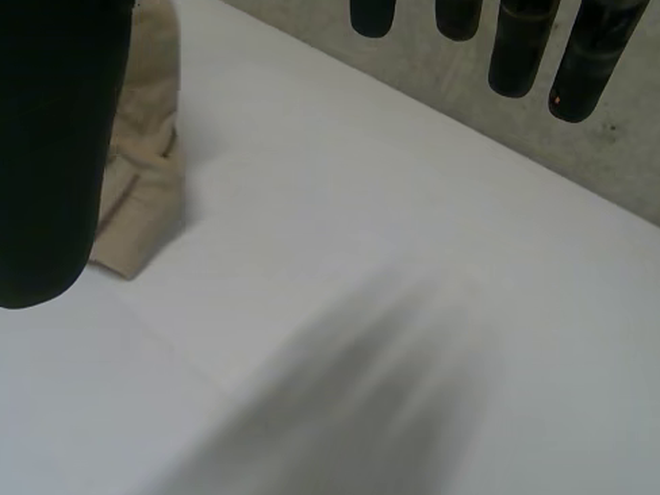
depth of point (406, 302): 344 mm.
point (34, 390) depth (from camera): 223 mm.
point (626, 318) distance from point (10, 405): 409 mm.
point (626, 318) camera range: 409 mm.
point (406, 302) → point (34, 390) length: 211 mm.
spatial distance point (241, 395) to point (292, 319): 62 mm.
point (307, 165) vs point (241, 395) nearer: Point (241, 395).
point (292, 319) z distance from camera: 301 mm.
